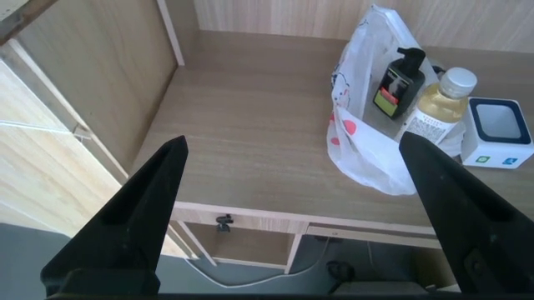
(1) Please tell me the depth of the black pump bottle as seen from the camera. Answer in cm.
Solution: The black pump bottle lies at roughly 47.6 cm from the camera.
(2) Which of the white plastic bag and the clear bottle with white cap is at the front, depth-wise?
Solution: In this photo, of the white plastic bag and the clear bottle with white cap, the one closer to the camera is the clear bottle with white cap.
